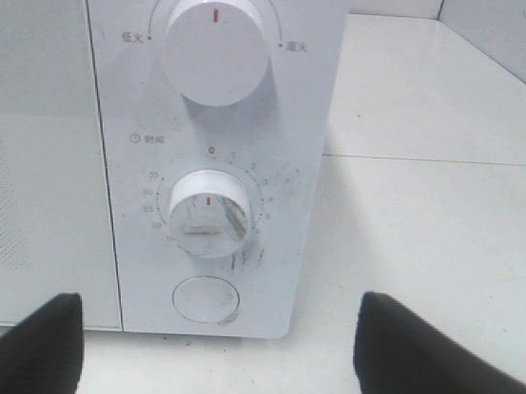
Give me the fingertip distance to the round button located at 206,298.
roughly 13.6 centimeters
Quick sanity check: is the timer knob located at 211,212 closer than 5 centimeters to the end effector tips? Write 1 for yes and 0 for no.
0
